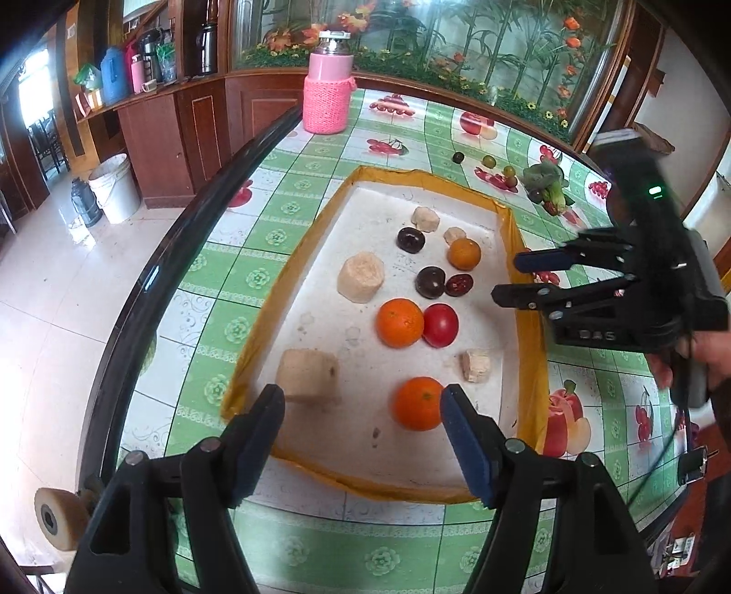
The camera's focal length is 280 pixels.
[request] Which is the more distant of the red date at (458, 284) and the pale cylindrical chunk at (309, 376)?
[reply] red date
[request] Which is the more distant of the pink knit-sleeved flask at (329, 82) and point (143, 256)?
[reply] point (143, 256)
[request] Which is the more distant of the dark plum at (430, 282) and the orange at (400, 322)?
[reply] dark plum
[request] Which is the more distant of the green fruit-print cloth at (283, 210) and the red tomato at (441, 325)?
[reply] green fruit-print cloth
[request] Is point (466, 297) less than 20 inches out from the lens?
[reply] yep
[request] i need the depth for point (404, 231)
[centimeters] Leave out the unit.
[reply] 25.5
